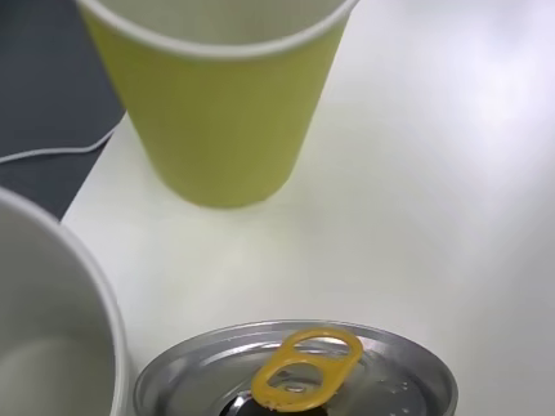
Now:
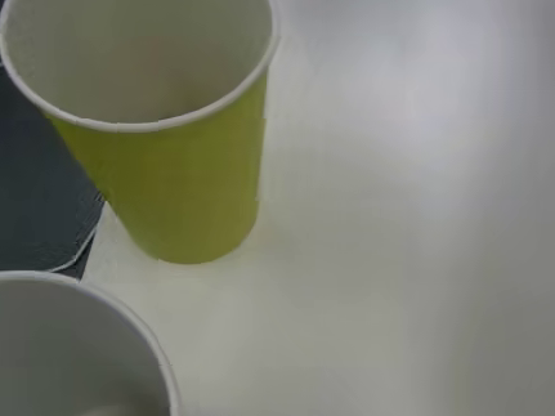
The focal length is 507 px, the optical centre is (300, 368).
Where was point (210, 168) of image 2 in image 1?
[254, 112]
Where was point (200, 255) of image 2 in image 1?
[219, 200]
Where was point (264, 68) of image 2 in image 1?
[347, 12]
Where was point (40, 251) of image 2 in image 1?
[57, 129]
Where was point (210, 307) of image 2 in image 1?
[216, 260]
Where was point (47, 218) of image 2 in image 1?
[72, 94]
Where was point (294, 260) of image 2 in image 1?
[319, 233]
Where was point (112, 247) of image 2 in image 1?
[126, 163]
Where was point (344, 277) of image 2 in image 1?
[368, 267]
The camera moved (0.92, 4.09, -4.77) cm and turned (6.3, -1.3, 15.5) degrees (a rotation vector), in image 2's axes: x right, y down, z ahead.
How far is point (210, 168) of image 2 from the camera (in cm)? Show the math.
In image 1: (254, 112)
Lens distortion: small
Corrected for the turn = (254, 112) rotated by (-6.3, 1.3, -15.5) degrees = (211, 197)
Shift in y = 197 - 168 = 29 px
Pixels from centre = 197 - 368 = -171 px
Depth = (focal length * move down - pixels from centre * move ahead) / shift = (507 * 4.09 - (-171) * (-4.77)) / 29 = (2073.63 - 815.67) / 29 = 1257.96 / 29 = 43.4 cm
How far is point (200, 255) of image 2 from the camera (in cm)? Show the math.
In image 1: (219, 200)
Lens distortion: small
Corrected for the turn = (219, 200) rotated by (-6.3, 1.3, -15.5) degrees = (199, 285)
Shift in y = 285 - 255 = 30 px
Pixels from centre = 285 - 368 = -83 px
Depth = (focal length * move down - pixels from centre * move ahead) / shift = (507 * 4.09 - (-83) * (-4.77)) / 30 = (2073.63 - 395.91) / 30 = 1677.72 / 30 = 55.9 cm
